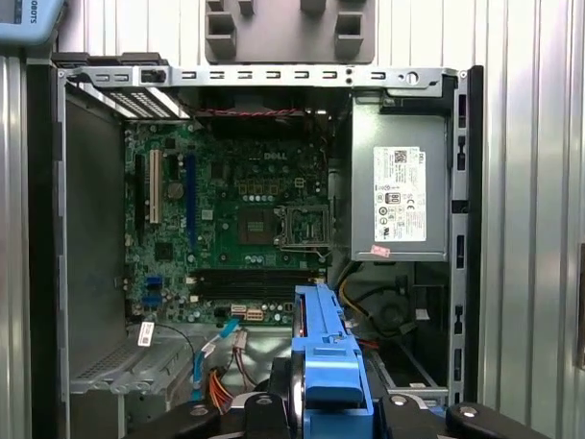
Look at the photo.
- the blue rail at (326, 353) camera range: 13 cm.
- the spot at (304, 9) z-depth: 46 cm.
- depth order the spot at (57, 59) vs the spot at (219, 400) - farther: The spot at (219, 400).
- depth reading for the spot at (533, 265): 47 cm.
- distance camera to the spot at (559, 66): 47 cm.
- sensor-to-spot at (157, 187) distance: 44 cm.
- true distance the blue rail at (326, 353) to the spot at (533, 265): 45 cm.
